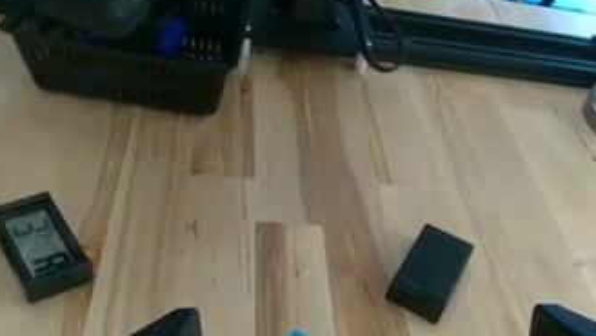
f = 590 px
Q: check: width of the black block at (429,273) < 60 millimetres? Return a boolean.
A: true
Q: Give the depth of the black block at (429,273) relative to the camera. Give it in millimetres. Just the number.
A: 355
